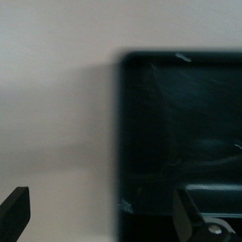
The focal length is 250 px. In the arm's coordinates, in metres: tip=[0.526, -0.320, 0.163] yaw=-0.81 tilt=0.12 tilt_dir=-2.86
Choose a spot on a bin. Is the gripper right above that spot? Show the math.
Bin: pixel (184, 118)
Spot straight below the gripper: (115, 131)
Offset right in the picture ≈ 0.089 m
Offset up in the picture ≈ 0.016 m
Picture right, in the arm's axes = (cos(yaw), sin(yaw)) = (cos(-0.81), sin(-0.81)) = (0.689, -0.724)
Picture up, in the arm's axes = (-sin(yaw), cos(yaw)) = (0.724, 0.689)
Move = offset right · picture right + offset up · picture up = 0.089 · (0.689, -0.724) + 0.016 · (0.724, 0.689) = (0.073, -0.053) m
Target = tip + move = (0.526, -0.320) + (0.073, -0.053) = (0.599, -0.373) m
Distance to move = √(0.073² + (-0.053)²) = 0.090 m
Lined up (within 0.02 m)? 0.090 ≥ 0.02, so no
